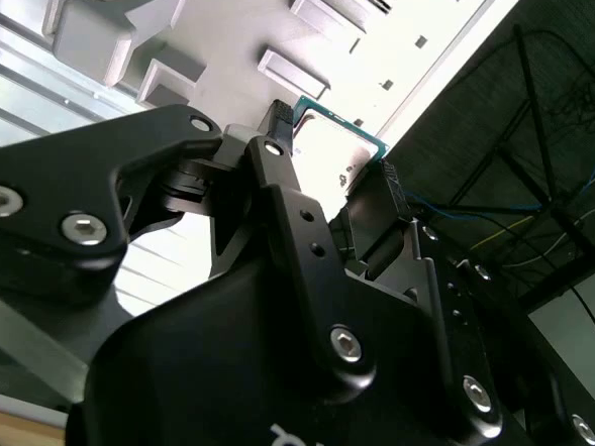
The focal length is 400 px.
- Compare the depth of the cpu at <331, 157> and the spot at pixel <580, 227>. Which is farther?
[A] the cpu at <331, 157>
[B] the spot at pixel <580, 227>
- B
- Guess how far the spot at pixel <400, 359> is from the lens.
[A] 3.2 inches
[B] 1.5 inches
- A
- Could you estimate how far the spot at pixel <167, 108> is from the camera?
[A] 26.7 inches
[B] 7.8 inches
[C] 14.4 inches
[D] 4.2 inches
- D
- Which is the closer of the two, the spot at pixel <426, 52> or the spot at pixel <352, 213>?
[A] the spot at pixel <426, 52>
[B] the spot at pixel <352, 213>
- B
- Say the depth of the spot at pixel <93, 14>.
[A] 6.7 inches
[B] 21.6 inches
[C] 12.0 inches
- A
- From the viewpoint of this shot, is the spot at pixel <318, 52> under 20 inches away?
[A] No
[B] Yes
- B
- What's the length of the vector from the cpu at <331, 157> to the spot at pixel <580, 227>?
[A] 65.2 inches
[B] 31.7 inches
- A
